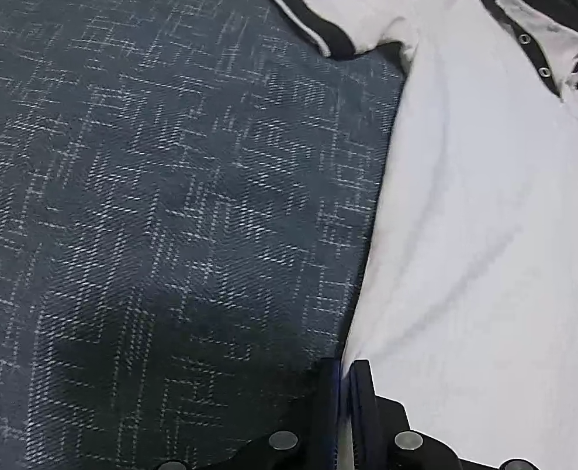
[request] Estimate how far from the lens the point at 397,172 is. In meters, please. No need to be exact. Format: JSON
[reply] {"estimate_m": 0.16}
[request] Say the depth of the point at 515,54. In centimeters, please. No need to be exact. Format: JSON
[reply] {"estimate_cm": 27}
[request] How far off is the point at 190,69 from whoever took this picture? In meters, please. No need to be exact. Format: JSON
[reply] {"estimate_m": 0.14}
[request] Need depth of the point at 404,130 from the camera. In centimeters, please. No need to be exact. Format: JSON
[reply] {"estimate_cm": 17}
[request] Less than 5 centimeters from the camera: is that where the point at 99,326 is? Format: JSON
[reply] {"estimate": false}
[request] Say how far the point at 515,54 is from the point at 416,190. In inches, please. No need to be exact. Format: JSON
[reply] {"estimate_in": 10}
